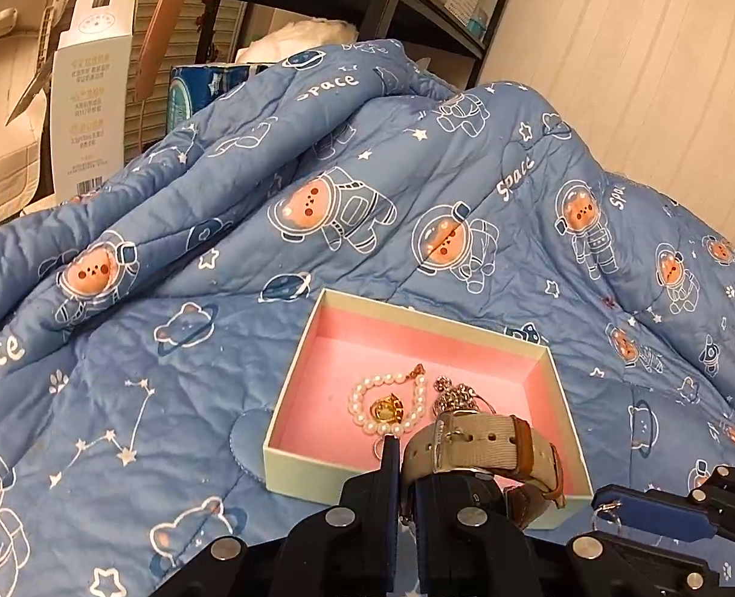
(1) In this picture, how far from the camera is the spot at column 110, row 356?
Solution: Maybe 23.0 centimetres.
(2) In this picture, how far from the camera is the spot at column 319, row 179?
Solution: Maybe 33.2 centimetres.
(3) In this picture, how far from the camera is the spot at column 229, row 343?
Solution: Maybe 28.1 centimetres.
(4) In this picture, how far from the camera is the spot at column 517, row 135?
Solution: Maybe 37.0 centimetres.
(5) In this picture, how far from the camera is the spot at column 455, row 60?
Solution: Maybe 114.5 centimetres.
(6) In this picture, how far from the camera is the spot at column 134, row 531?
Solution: Maybe 14.4 centimetres.
